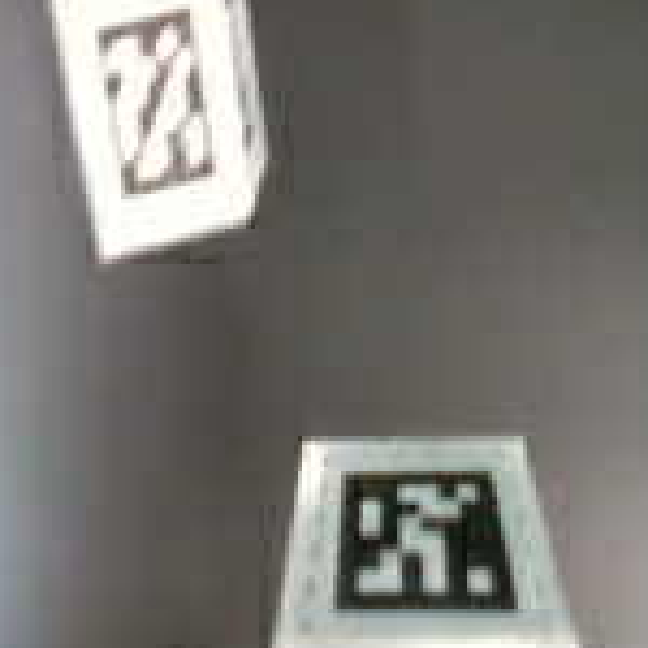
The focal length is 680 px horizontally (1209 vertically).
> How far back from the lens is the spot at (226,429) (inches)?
7.2 in
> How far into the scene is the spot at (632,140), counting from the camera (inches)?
6.6 in
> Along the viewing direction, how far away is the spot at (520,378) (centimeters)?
18.0 cm
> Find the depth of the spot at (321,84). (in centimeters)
16.6 cm
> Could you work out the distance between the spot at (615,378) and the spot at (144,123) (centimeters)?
12.5 cm
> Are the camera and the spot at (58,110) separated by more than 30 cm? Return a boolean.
False
